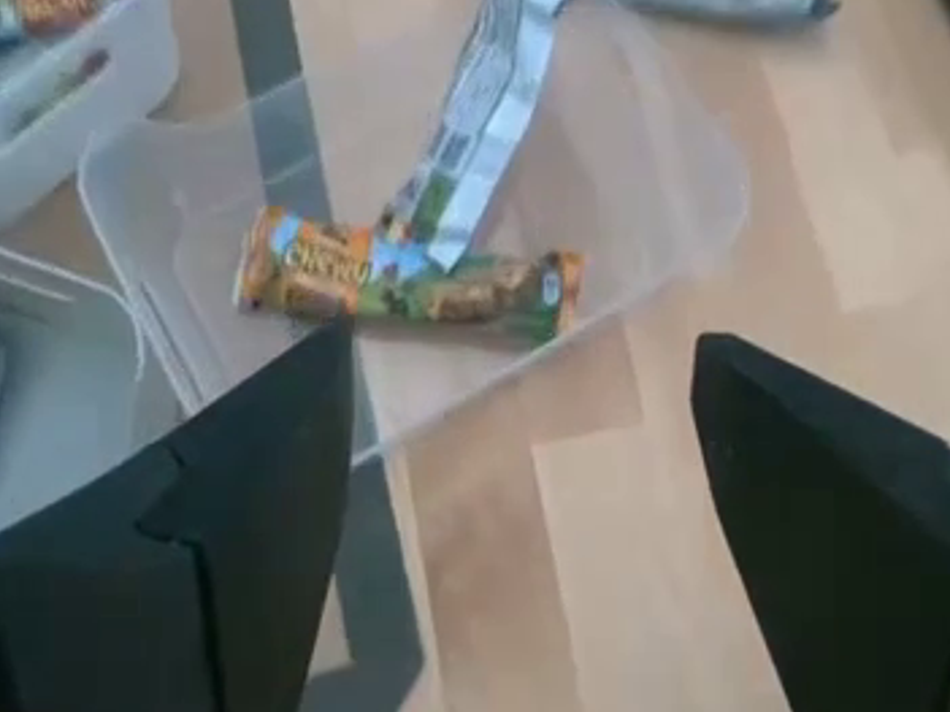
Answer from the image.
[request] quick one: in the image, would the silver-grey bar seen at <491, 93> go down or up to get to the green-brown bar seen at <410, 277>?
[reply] down
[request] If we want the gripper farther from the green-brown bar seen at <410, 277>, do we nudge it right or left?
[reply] right
